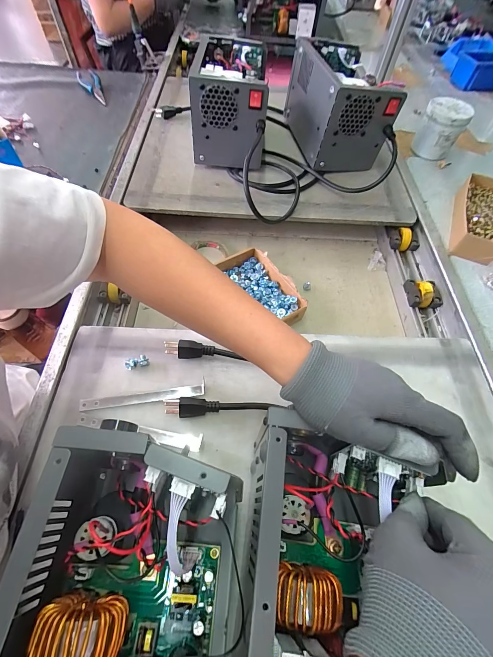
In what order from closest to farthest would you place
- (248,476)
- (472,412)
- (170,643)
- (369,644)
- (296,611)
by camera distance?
(369,644) → (296,611) → (170,643) → (248,476) → (472,412)

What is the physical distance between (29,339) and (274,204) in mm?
670

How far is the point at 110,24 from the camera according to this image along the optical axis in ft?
3.37

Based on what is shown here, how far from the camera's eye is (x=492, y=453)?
386 mm

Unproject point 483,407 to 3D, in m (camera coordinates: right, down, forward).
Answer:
(0.332, 0.111, 0.420)

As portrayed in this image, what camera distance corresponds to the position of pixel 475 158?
0.76 metres

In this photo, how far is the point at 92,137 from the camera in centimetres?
71.7

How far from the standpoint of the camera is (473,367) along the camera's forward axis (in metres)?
0.45

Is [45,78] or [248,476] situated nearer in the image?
[248,476]

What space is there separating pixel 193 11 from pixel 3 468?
1663 mm

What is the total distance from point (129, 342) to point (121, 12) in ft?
3.84

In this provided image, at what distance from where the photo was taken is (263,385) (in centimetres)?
41.8

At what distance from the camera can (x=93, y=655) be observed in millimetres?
192

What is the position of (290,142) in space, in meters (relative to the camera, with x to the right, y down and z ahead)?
(0.107, -0.458, 0.739)

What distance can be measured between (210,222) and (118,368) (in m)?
0.40

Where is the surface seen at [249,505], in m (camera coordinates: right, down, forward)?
(0.003, 0.205, 0.346)

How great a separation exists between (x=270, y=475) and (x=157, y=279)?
0.19 meters

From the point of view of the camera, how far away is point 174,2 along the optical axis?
1113mm

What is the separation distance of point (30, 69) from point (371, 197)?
985mm

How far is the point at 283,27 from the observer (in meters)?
1.06

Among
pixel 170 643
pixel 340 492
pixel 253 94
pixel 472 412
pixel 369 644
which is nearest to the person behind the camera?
pixel 369 644

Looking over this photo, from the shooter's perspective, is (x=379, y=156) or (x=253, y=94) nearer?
(x=253, y=94)

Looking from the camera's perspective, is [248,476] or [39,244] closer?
[39,244]
